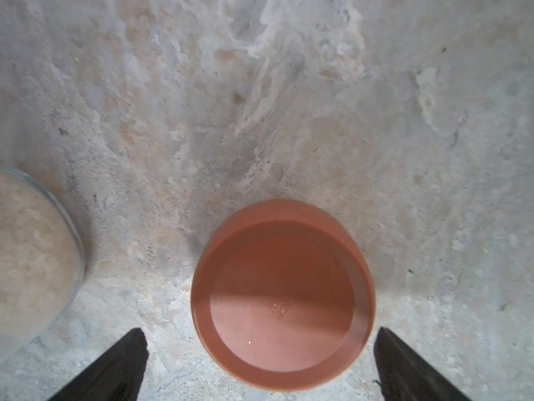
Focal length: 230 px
(1) Scanning the photo from the right edge inward, does the rust-red lid at column 283, row 299 show up later than the jar at column 8, row 251?
A: no B: yes
Solution: A
(2) A point one quarter of the way from the rust-red lid at column 283, row 299 toward the jar at column 8, row 251 lies on which side of the rust-red lid at column 283, row 299, right or left?
A: left B: right
Solution: A
